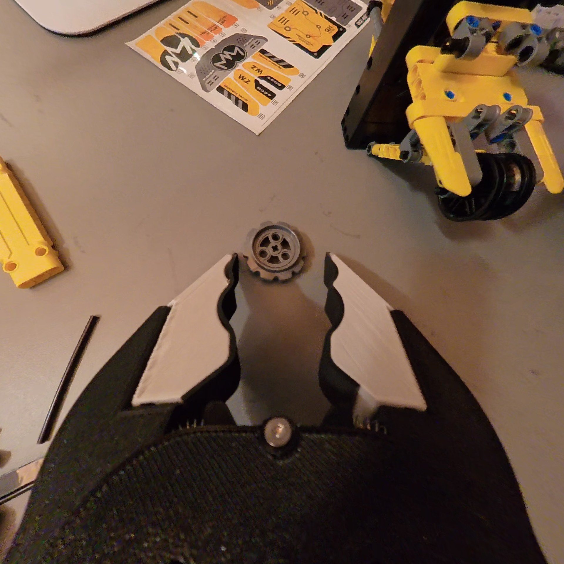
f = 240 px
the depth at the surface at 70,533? Roughly 3.9cm.
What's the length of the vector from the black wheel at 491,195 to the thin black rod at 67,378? Looks like 22.5cm.
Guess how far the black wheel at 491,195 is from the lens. Approximately 10.0cm.
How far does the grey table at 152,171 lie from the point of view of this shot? Estimated at 16.3cm.
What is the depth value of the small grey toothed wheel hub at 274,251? Its depth is about 15.2cm.
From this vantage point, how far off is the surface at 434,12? 10.7cm.
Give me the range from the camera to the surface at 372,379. Estimated at 6.7cm.
